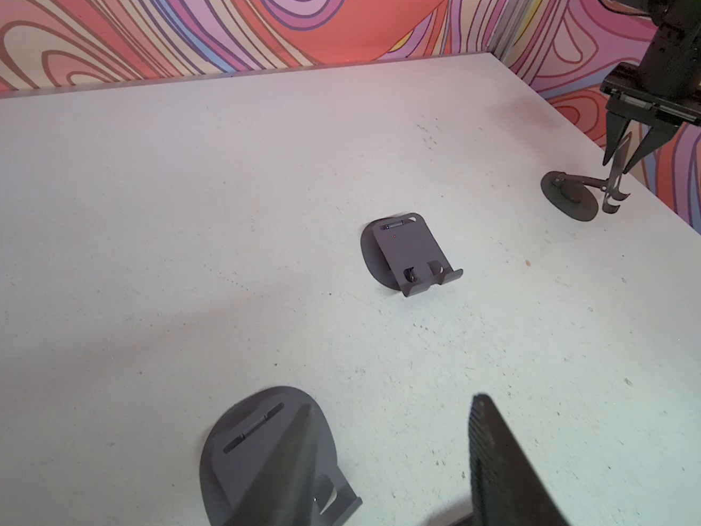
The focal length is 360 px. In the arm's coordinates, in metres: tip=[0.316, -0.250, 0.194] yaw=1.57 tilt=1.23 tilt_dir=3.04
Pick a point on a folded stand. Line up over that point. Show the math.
Folded stand: at (228, 459)
Where the gripper would land: (305, 510)
Gap right in the image ≈ -0.051 m
Gap up in the image ≈ 0.020 m
Image right, in the arm's axes = (cos(yaw), sin(yaw)) = (cos(1.57), sin(1.57)) = (0.001, 1.000)
Image up, in the arm's axes = (-sin(yaw), cos(yaw)) = (-1.000, 0.001)
Move = gap right · image right + gap up · image up = -0.051 · (0.001, 1.000) + 0.020 · (-1.000, 0.001) = (-0.020, -0.051) m
New position = tip + move = (0.316, -0.250) + (-0.020, -0.051) = (0.296, -0.301) m
Length of the move = √((-0.020)² + (-0.051)²) = 0.055 m
Lined up to begin with (within 0.02 m)? 0.055 ≥ 0.02, so no
